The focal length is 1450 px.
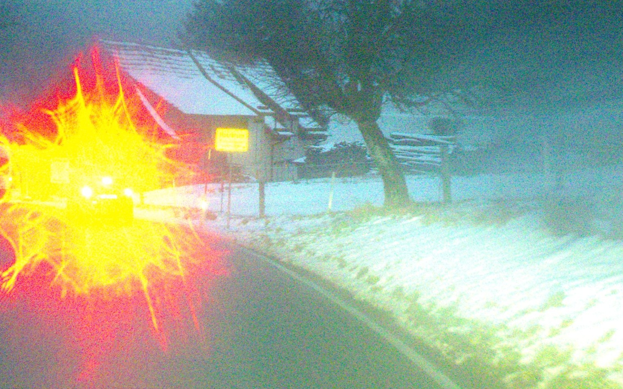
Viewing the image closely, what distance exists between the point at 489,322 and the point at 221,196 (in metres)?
28.7

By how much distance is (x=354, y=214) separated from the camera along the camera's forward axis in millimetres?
33978

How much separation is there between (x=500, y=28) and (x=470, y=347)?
1910cm

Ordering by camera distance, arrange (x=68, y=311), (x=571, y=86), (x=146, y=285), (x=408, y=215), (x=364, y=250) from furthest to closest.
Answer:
(x=571, y=86) → (x=408, y=215) → (x=364, y=250) → (x=146, y=285) → (x=68, y=311)

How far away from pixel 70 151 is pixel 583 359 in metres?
65.3

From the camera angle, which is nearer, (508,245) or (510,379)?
(510,379)

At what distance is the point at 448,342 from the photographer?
12896 mm

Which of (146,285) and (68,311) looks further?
(146,285)

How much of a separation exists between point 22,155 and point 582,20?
4094cm

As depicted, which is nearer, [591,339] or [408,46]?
[591,339]

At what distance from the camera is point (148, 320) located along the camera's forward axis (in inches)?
627

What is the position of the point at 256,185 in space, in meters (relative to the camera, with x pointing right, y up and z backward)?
(-1.55, 0.26, -40.86)

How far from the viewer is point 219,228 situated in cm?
4081

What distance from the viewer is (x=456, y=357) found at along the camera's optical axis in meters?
12.4

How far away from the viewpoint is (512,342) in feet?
38.1

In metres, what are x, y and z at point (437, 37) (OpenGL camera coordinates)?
(2.44, 3.04, -28.11)

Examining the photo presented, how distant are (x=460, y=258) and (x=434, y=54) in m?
10.4

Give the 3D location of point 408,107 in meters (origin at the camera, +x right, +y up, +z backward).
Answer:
(2.10, 1.88, -31.45)

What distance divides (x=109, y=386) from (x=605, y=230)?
6.15m

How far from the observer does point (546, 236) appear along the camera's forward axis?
17.0m

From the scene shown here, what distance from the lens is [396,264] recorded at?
65.5ft

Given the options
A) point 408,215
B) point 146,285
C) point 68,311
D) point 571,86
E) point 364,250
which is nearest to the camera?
point 68,311

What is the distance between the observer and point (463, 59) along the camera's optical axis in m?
27.4
